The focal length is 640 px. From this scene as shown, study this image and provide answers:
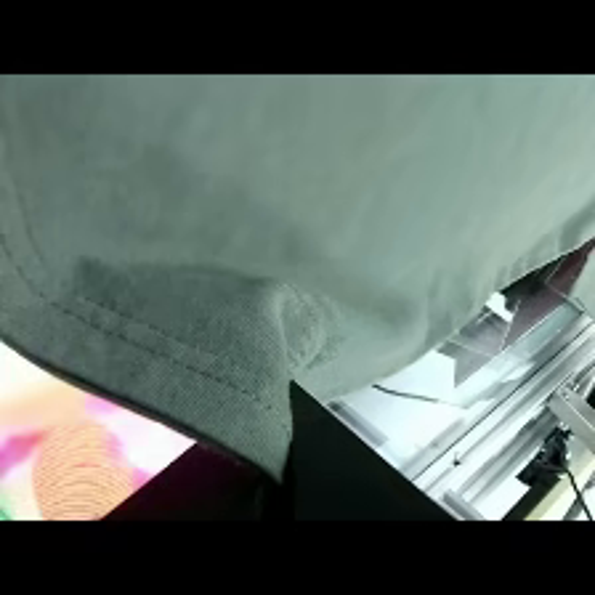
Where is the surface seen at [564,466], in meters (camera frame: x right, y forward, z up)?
(0.322, 0.715, -0.178)

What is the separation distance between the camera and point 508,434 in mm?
516

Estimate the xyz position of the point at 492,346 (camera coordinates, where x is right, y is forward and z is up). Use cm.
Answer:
(14.8, 44.0, -2.7)

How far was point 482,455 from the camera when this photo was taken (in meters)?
0.493

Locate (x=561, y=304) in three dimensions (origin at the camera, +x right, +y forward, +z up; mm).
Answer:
(214, 480, 3)

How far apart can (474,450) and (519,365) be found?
0.082 metres

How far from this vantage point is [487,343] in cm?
43.8

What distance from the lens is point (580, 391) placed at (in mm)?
663

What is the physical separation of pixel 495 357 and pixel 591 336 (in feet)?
0.664

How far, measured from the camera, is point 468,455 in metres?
0.483

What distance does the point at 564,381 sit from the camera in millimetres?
557

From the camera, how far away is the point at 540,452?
683 millimetres

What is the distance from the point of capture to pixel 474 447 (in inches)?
19.23

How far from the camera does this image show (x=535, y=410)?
21.02 inches
